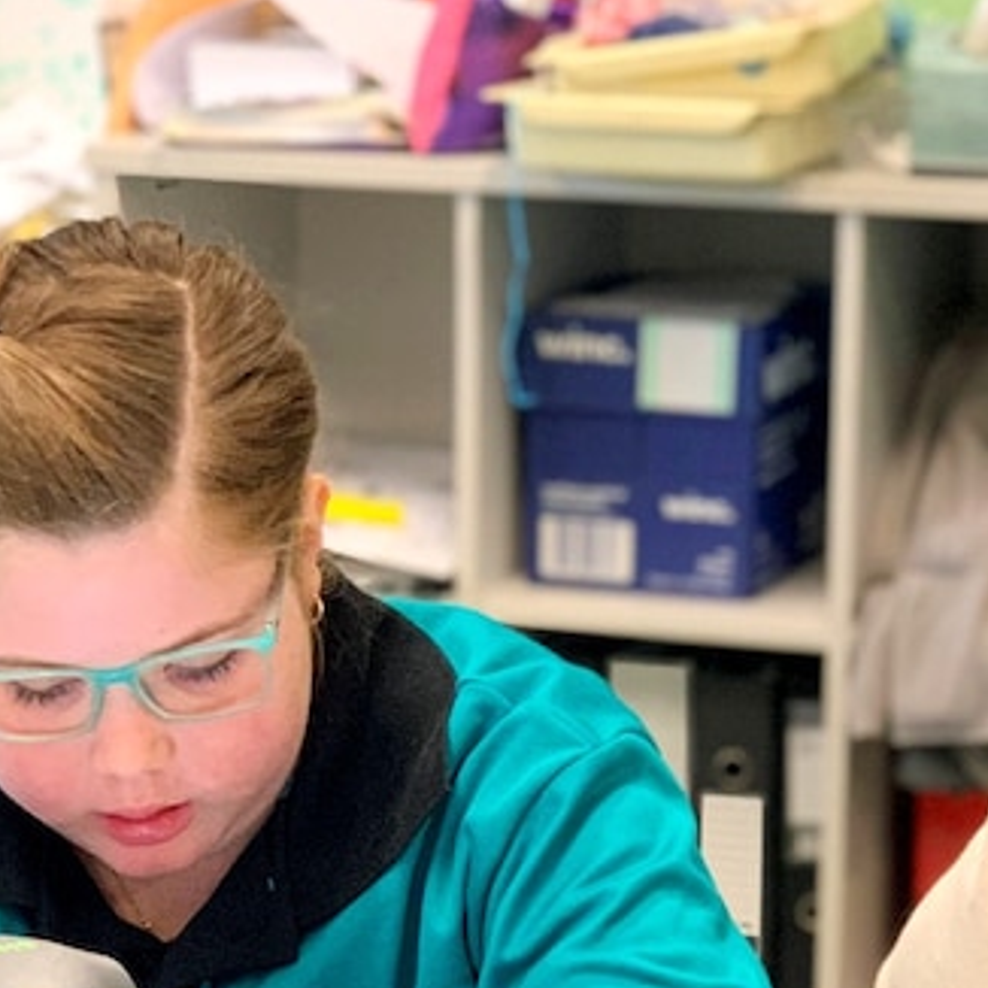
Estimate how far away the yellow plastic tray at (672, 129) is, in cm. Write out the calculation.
Opposite edges: (507, 131), (839, 140)
Real size ~ 28.9 cm
Apparent size = sqrt((839 - 507)**2 + (140 - 131)**2) = 332 px
Focal length ~ 2890 px
Distance = focal length * real size / apparent size = 2890 * 28.9 / 332 = 251.6 cm
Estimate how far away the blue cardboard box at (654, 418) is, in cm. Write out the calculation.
Opposite edges: (671, 280), (671, 594)
Real size ~ 29.6 cm
Apparent size = 594 - 280 = 314 px
Distance = focal length * real size / apparent size = 2890 * 29.6 / 314 = 272.4 cm
